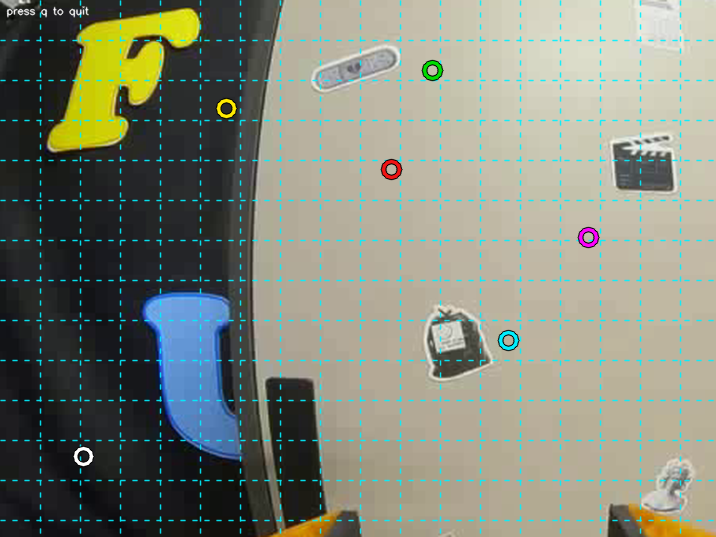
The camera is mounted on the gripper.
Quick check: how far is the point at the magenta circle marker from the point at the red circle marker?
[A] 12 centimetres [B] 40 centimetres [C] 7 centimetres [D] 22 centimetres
A
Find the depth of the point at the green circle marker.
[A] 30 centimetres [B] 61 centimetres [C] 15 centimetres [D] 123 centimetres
A
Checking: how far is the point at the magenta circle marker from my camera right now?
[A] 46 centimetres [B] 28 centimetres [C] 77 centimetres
B
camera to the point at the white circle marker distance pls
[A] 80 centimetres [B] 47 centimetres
A
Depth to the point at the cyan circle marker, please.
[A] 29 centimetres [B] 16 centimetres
A
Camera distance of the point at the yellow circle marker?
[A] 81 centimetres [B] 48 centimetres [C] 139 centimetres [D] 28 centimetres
A
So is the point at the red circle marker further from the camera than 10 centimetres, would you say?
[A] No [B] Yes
B
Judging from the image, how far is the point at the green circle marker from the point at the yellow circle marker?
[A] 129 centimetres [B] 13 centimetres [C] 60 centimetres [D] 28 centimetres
C
